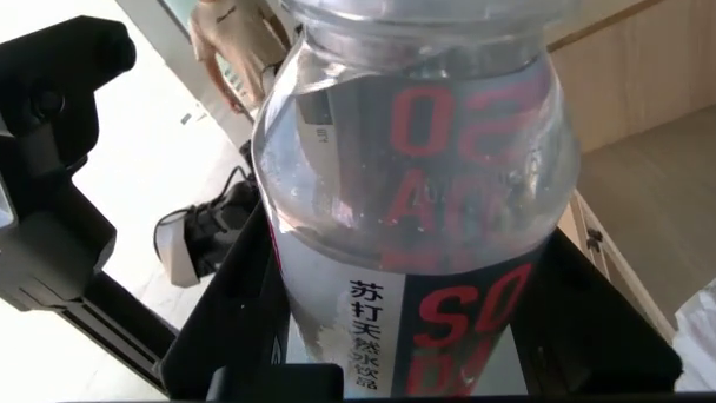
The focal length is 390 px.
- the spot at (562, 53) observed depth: 67 centimeters
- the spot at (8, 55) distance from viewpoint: 15 centimeters
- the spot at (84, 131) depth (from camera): 19 centimeters
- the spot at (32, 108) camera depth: 15 centimeters
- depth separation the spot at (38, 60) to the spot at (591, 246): 48 centimeters
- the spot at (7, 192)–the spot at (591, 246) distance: 72 centimeters
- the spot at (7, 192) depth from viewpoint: 18 centimeters
